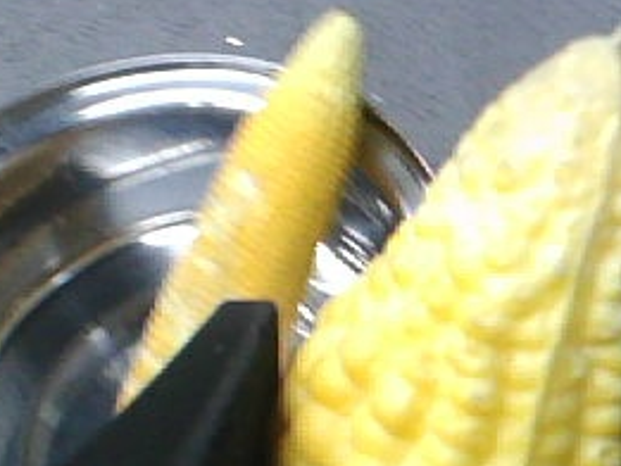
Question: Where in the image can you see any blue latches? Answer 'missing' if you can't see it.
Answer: missing

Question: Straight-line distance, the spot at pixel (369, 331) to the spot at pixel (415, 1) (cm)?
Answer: 58.0

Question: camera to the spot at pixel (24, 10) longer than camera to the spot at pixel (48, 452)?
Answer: Yes.

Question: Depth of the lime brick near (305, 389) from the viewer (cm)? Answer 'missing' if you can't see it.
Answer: missing

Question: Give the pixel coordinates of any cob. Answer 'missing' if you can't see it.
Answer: (496, 393)

